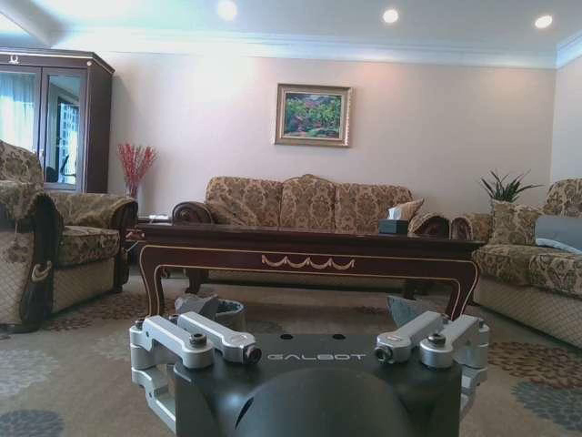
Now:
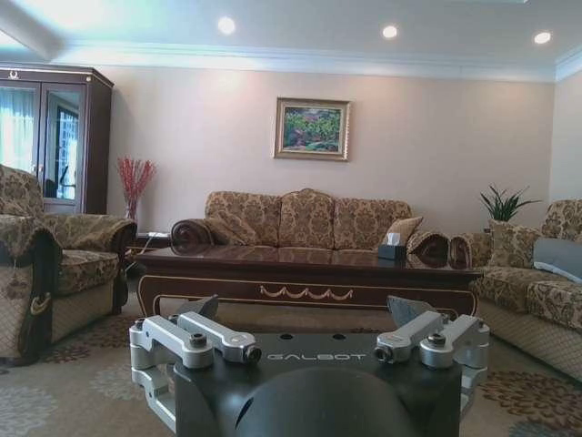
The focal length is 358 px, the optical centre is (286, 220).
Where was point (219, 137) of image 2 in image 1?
[220, 123]
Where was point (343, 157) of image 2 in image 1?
[343, 143]
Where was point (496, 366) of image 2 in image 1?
[498, 337]
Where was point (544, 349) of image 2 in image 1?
[546, 320]
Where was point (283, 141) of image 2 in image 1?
[283, 127]
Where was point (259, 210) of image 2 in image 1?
[260, 195]
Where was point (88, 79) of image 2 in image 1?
[89, 64]
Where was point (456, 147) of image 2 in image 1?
[457, 133]
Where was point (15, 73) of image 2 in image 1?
[15, 57]
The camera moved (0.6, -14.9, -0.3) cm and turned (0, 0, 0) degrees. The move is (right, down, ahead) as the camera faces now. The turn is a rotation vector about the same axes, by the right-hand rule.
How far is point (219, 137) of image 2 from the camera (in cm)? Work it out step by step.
In image 1: (220, 123)
Lens distortion: small
Corrected for the turn = (220, 123) rotated by (0, 0, 0) degrees = (220, 123)
Disparity in y = 123 - 137 = -14 px
Pixels from centre = 123 - 220 = -97 px
Depth = (focal length * move down - pixels from centre * move ahead) / disparity = (358 * (-14.9) - (-97) * (-0.3)) / (-14) = (-5334.2 - 29.1) / (-14) = -5363.3 / (-14) = 383.1 cm
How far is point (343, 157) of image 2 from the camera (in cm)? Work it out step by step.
In image 1: (343, 143)
Lens distortion: small
Corrected for the turn = (343, 143) rotated by (0, 0, 0) degrees = (343, 143)
Disparity in y = 143 - 157 = -14 px
Pixels from centre = 143 - 220 = -77 px
Depth = (focal length * move down - pixels from centre * move ahead) / disparity = (358 * (-14.9) - (-77) * (-0.3)) / (-14) = (-5334.2 - 23.1) / (-14) = -5357.3 / (-14) = 382.7 cm
